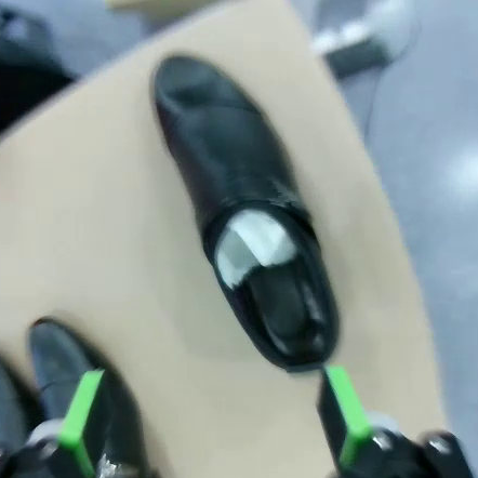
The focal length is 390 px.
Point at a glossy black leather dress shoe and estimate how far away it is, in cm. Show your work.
Pixel: (224, 145)
Edge pixels: (199, 228), (297, 193)
Size in the image = sqrt((297 - 199)^2 + (228 - 193)^2) = 104 px
Physical size: about 7.0 cm
Distance = focal length * physical size / size in the image = 390 * 7.0 / 104 = 26.2 cm
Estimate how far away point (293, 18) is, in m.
0.300
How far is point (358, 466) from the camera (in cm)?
8.3
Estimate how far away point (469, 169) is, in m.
1.025
